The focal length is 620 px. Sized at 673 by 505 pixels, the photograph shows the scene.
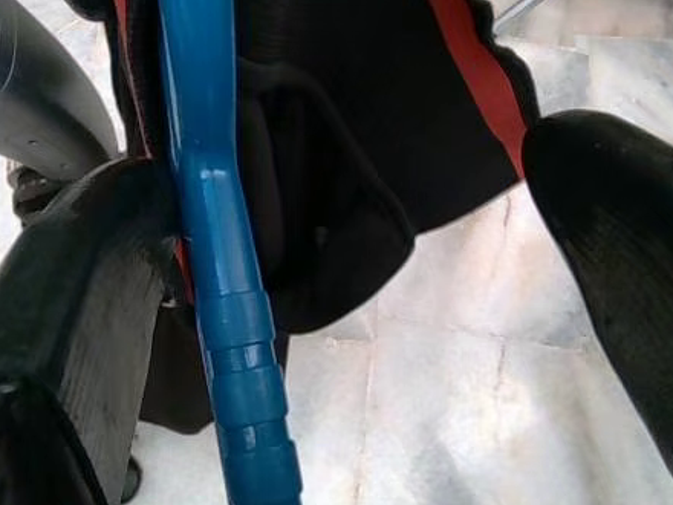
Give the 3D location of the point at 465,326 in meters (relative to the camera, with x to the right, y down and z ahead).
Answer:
(0.180, 0.103, 0.890)

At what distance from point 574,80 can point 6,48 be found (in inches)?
36.91

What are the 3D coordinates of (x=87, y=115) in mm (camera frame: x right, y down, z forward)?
(-164, -90, 397)

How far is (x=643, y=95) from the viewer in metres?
1.043

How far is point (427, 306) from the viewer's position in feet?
2.931

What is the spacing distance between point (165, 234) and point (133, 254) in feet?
0.058

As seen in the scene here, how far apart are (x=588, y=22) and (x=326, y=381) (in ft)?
2.516

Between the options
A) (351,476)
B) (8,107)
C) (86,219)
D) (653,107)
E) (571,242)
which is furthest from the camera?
(653,107)

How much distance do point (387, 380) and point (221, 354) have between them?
0.776 metres

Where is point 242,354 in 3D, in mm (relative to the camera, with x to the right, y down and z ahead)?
(-15, 16, 101)

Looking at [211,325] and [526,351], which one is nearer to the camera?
[211,325]

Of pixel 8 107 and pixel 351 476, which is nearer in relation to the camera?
pixel 8 107

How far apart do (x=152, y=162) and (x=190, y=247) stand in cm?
1.5

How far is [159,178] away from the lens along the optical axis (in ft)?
0.320

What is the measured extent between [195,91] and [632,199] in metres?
0.064

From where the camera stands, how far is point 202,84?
9.6cm

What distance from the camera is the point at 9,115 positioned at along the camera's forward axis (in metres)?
0.336

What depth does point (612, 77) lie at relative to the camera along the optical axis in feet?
3.435

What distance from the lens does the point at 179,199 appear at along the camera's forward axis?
10.2 cm

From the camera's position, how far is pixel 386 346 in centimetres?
87.1

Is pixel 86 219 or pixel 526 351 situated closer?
pixel 86 219

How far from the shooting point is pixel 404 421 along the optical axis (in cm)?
84.1

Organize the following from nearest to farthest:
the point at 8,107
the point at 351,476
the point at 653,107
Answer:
the point at 8,107 → the point at 351,476 → the point at 653,107
